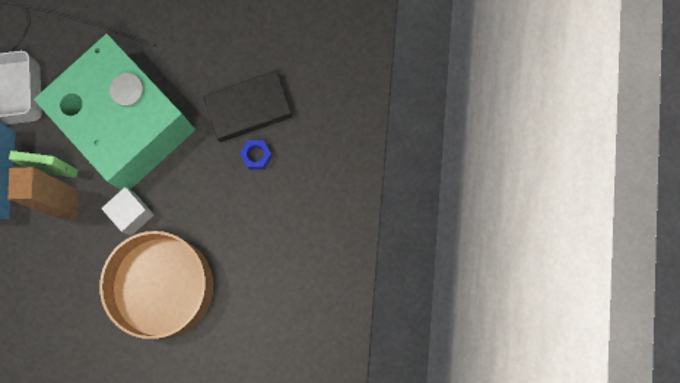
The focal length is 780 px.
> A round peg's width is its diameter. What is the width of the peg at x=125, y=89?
4 cm
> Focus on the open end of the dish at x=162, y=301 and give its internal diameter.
11 cm
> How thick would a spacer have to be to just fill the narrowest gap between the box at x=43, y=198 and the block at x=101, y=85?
4 cm
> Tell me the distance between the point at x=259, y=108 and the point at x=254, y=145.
4 cm
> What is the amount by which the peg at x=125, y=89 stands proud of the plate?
1 cm
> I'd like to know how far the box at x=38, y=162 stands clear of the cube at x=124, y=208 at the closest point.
6 cm
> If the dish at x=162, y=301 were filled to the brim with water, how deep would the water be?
4 cm
